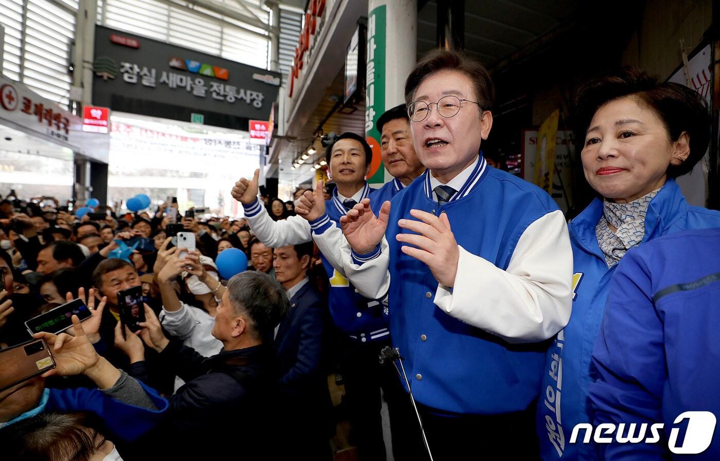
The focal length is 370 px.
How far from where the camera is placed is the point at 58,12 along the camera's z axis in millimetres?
11461

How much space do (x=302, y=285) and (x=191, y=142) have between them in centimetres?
1575

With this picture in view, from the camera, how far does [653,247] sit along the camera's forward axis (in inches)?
33.0

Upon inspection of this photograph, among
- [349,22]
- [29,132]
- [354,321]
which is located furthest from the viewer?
[29,132]

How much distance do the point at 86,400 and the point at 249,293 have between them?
2.47 ft

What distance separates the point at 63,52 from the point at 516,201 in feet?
50.8

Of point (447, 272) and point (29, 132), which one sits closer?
point (447, 272)

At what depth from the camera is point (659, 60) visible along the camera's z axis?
365 cm

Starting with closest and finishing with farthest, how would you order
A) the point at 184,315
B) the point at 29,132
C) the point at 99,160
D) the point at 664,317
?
the point at 664,317
the point at 184,315
the point at 29,132
the point at 99,160

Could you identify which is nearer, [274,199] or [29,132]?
[274,199]

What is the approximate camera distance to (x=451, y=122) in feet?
3.81

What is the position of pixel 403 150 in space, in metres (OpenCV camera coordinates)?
(0.26, -0.47, 2.20)

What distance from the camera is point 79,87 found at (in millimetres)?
12102

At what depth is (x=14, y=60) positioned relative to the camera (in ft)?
32.9

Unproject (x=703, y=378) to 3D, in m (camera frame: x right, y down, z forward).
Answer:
(0.66, 0.28, 0.72)

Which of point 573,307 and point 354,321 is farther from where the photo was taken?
point 354,321

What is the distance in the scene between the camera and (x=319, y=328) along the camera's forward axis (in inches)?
89.9

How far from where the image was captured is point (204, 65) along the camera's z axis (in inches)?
554

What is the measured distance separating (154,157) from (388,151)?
16056mm

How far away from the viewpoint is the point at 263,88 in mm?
15117

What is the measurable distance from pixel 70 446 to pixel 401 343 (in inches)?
39.6

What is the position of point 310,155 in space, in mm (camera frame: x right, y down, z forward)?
(-1800, -2752, 13734)

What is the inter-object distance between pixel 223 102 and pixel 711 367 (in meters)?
15.7
